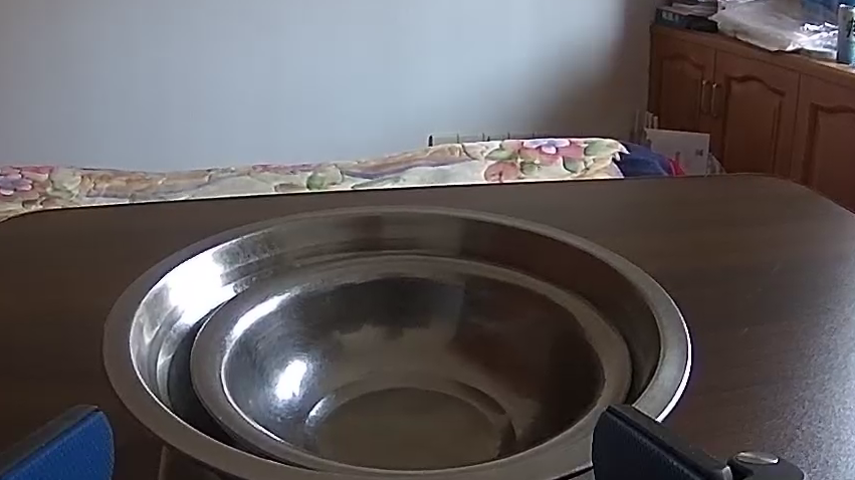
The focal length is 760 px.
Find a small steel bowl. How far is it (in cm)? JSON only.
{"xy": [370, 361], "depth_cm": 28.3}
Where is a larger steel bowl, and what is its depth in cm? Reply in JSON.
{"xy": [152, 324], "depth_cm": 23.3}
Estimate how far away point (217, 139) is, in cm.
218.6
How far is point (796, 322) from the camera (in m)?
0.363
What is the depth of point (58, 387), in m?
0.313
